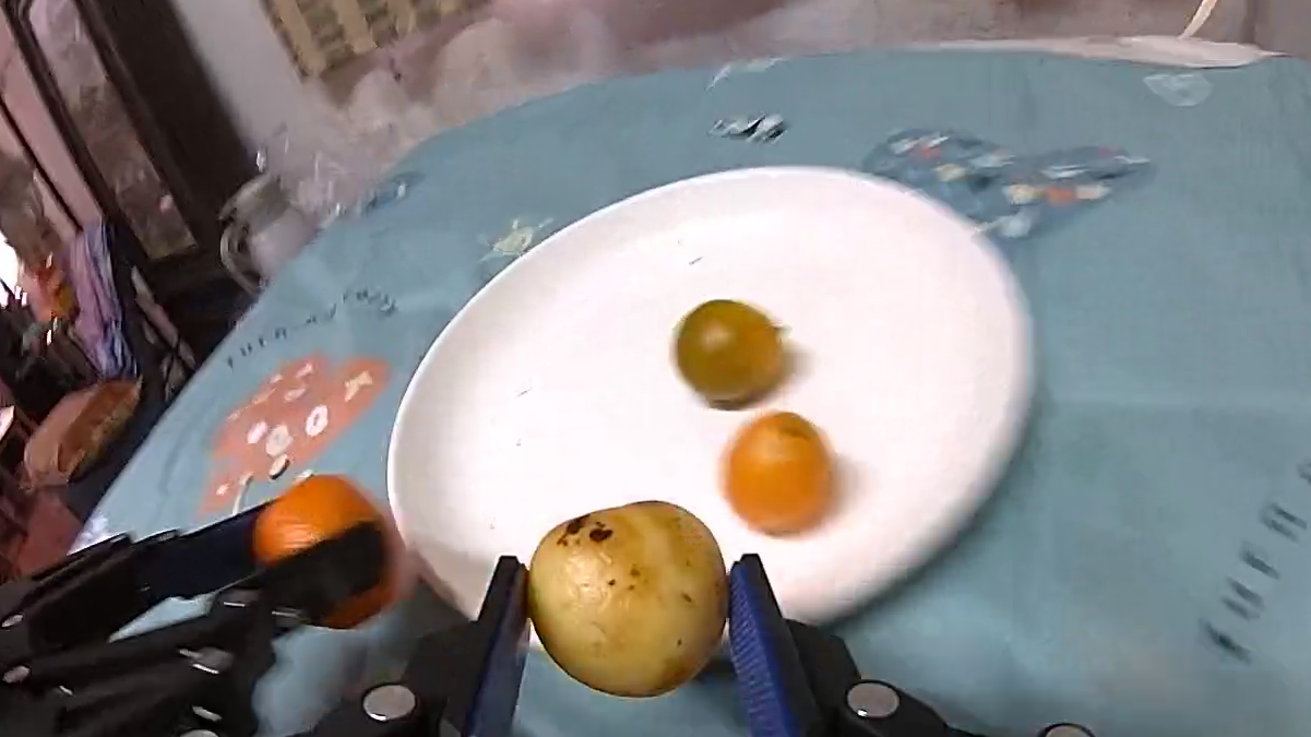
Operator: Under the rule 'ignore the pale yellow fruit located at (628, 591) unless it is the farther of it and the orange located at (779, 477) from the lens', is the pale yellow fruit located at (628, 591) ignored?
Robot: Yes
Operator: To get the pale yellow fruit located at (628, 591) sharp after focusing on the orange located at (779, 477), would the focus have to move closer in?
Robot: Yes
